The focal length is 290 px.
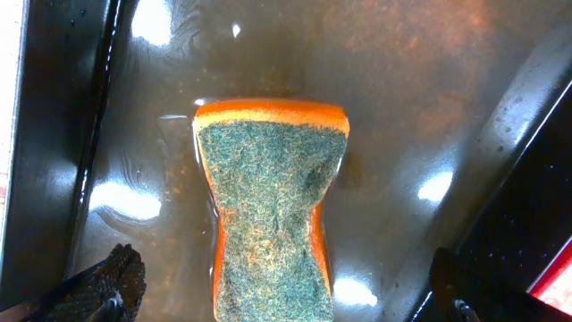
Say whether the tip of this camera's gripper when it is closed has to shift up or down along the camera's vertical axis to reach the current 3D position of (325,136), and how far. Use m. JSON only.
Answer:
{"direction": "up", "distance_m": 0.043}

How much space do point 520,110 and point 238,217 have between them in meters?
0.129

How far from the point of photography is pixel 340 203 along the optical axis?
0.437ft

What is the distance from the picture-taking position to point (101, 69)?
0.338 ft

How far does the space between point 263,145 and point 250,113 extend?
0.012 meters

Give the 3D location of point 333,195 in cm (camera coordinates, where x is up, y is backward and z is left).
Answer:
(-1.5, -13.1, -2.1)

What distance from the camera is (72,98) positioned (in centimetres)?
9.6

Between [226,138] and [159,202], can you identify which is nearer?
[226,138]

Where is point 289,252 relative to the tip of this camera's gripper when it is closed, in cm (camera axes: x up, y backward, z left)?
(-0.2, -1.8, -0.2)

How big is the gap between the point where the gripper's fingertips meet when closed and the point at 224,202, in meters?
0.031

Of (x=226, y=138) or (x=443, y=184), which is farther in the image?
(x=443, y=184)

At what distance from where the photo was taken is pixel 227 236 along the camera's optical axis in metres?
0.112

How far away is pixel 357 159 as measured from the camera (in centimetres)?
12.7

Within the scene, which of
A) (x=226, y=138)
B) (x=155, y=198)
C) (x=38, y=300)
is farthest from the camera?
(x=155, y=198)

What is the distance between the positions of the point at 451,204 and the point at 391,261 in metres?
0.041

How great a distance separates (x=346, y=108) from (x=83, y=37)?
95 millimetres

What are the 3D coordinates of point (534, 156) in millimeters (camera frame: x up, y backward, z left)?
(3, -126, -108)

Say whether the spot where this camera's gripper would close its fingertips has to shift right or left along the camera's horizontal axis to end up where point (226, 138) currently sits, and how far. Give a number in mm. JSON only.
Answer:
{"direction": "left", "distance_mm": 19}

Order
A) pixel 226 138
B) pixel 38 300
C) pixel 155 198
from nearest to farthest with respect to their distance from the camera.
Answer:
pixel 38 300
pixel 226 138
pixel 155 198

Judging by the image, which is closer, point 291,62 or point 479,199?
point 291,62

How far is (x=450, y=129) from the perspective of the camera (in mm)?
126

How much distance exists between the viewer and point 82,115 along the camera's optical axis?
0.340ft

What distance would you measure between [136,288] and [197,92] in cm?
7.1

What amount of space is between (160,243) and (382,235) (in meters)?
0.105

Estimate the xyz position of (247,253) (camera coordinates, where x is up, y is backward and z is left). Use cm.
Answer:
(-3.6, -11.3, 1.5)

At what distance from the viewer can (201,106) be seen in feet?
0.364

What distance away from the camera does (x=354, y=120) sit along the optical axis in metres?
0.121
